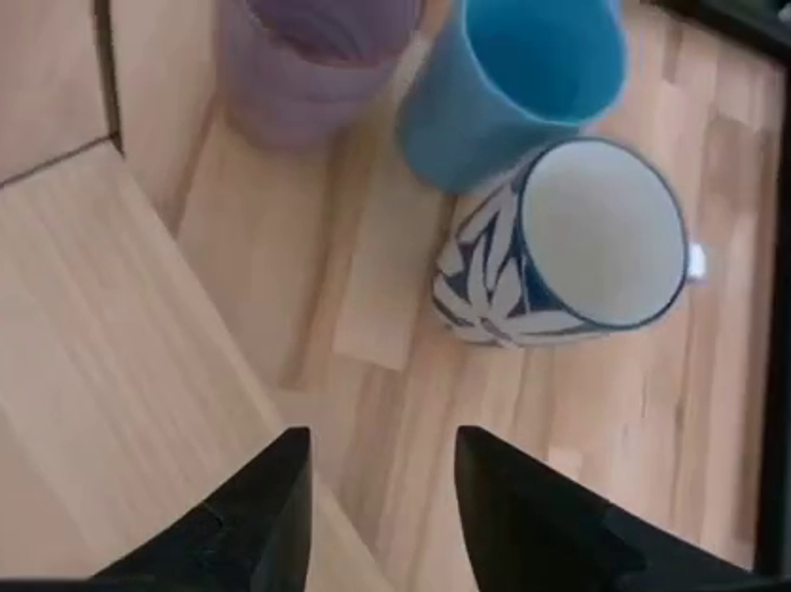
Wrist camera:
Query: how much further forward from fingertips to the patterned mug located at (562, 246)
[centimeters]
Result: 16.2 centimetres.
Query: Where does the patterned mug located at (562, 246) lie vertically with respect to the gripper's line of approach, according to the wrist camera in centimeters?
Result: Up 0.4 centimetres.
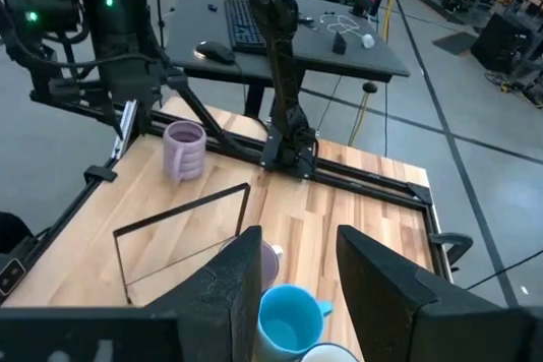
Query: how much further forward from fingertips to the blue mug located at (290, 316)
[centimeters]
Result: 27.2 centimetres.
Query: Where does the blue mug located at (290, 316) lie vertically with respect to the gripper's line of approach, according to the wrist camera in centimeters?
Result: Down 28.7 centimetres.
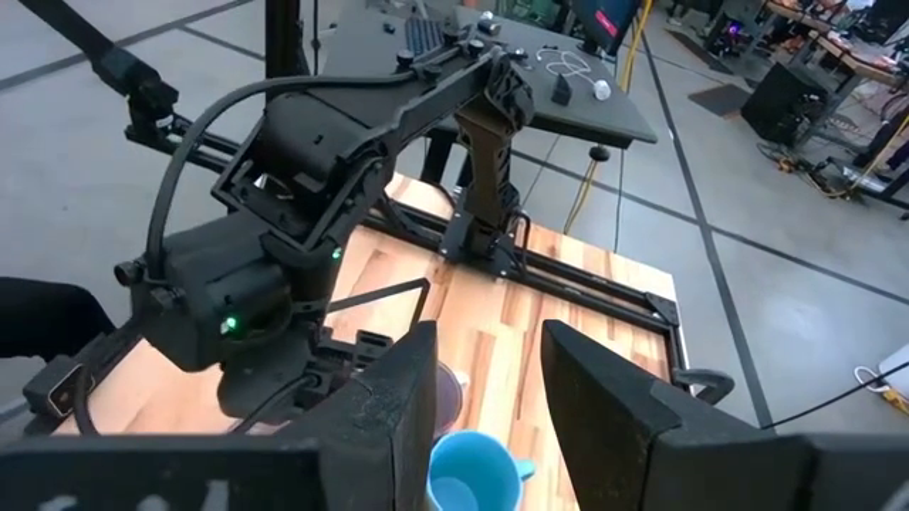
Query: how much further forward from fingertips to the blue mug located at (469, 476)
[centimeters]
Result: 24.8 centimetres.
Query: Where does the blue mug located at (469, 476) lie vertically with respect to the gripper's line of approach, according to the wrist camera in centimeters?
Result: Down 30.0 centimetres.
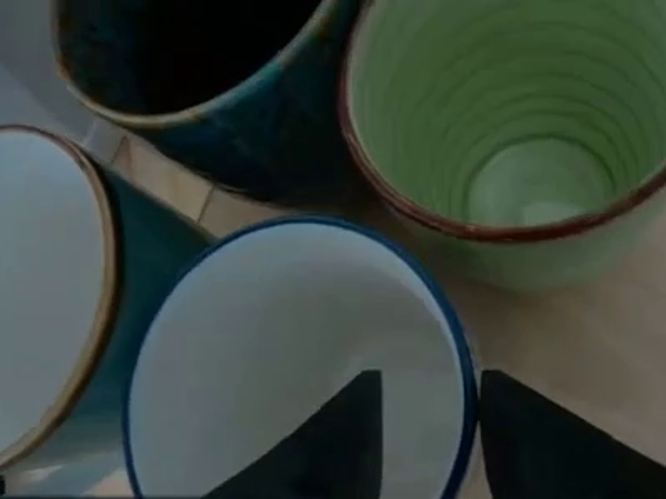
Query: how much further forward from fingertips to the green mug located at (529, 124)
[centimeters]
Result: 11.8 centimetres.
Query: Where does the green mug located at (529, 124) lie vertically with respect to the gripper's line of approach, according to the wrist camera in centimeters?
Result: Up 5.0 centimetres.
